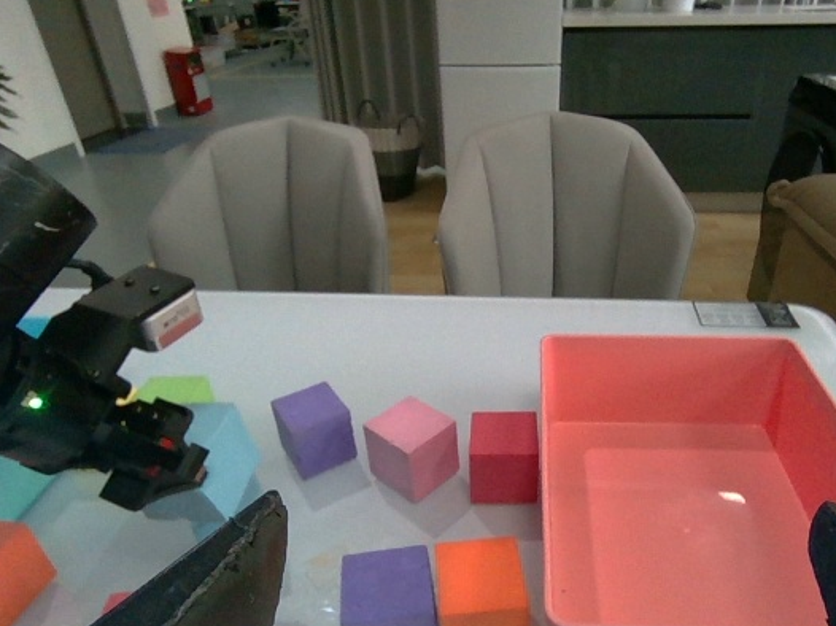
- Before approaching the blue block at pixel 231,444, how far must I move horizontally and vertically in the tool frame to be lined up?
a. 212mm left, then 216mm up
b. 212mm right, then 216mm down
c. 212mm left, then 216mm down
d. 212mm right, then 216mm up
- c. 212mm left, then 216mm down
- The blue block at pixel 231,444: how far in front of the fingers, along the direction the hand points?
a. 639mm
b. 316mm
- b. 316mm
